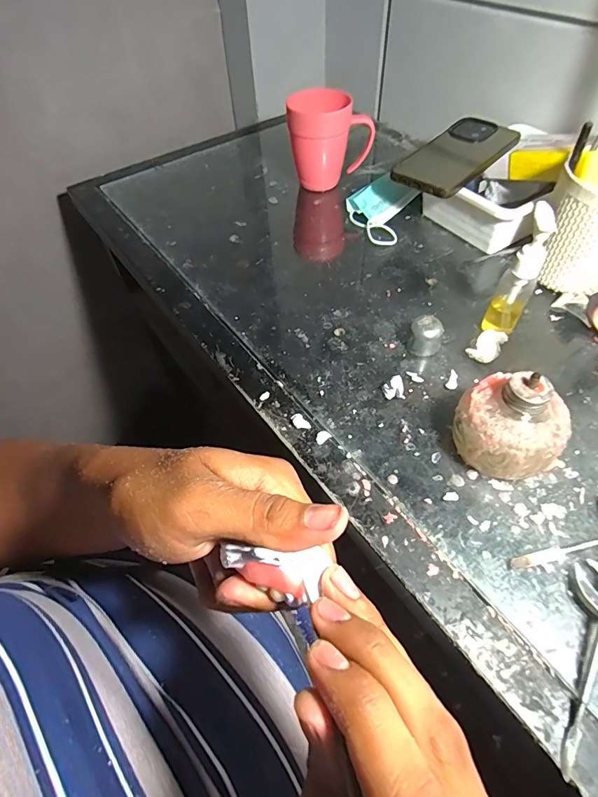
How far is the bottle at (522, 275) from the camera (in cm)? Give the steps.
Edges: (552, 207), (494, 331)
Real span parallel to the image plane ≈ 12.2 cm
Apparent span = √((552 - 494)² + (331 - 207)²) = 137 px
Focal length ≈ 420 px
Depth = focal length × real span / apparent span = 420 × 12.2 / 137 = 37.4 cm
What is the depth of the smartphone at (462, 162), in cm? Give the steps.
Edges: (390, 175), (519, 136)
Real span parallel to the image plane ≈ 15.8 cm
Apparent span = √((519 - 390)² + (175 - 136)²) = 135 px
Depth = focal length × real span / apparent span = 420 × 15.8 / 135 = 49.2 cm
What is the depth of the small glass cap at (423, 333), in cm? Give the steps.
Edges: (426, 314), (425, 357)
Real span parallel to the image plane ≈ 4.0 cm
Apparent span = √((426 - 425)² + (357 - 314)²) = 43 px
Depth = focal length × real span / apparent span = 420 × 4.0 / 43 = 39.1 cm
